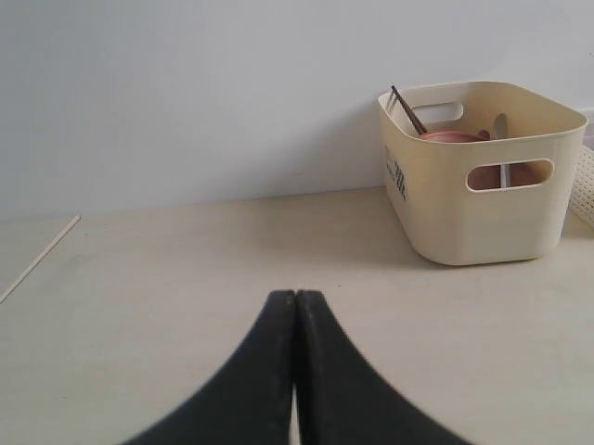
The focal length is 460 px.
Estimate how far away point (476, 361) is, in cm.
36.4
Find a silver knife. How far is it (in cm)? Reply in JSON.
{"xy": [501, 126], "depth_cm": 58.1}
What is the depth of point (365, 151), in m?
0.647
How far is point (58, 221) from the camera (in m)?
0.691
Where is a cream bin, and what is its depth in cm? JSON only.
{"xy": [478, 198], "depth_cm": 43.3}
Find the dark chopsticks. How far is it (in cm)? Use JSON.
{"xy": [407, 110], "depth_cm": 57.8}
